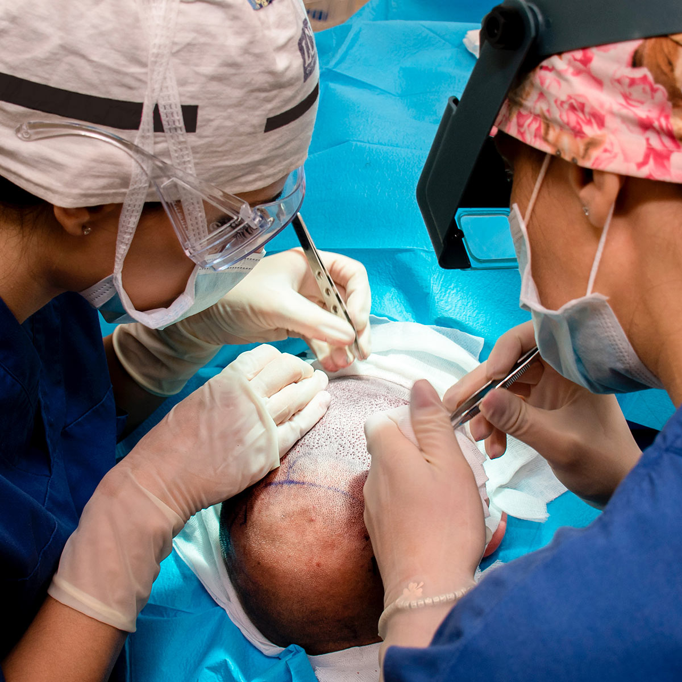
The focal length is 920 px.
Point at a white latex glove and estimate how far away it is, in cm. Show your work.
Location: (184, 478)
Edge pixels: (64, 601), (301, 360)
Span in pixels = √((301 − 64)² + (601 − 360)²) = 338 px
Physical span ≈ 24.1 cm
Distance from the camera = focal length × physical span / span in pixels = 920 × 24.1 / 338 = 65.6 cm
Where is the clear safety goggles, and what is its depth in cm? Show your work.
Location: (217, 204)
Edge pixels: (25, 123), (275, 235)
Span in pixels = √((275 − 25)² + (235 − 123)²) = 274 px
Physical span ≈ 16.6 cm
Distance from the camera = focal length × physical span / span in pixels = 920 × 16.6 / 274 = 55.7 cm
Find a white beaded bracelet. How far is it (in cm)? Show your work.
Location: (416, 602)
Edge pixels: (379, 616), (474, 585)
Span in pixels = √((474 − 379)² + (616 − 585)²) = 100 px
Physical span ≈ 5.7 cm
Distance from the camera = focal length × physical span / span in pixels = 920 × 5.7 / 100 = 52.4 cm
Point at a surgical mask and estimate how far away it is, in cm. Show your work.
Location: (578, 323)
Edge pixels: (512, 206), (619, 392)
Span in pixels = √((619 − 512)² + (392 − 206)²) = 215 px
Physical span ≈ 12.6 cm
Distance from the camera = focal length × physical span / span in pixels = 920 × 12.6 / 215 = 53.9 cm
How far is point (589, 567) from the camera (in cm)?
42.5
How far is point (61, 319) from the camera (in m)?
0.691
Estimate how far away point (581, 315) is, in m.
0.524
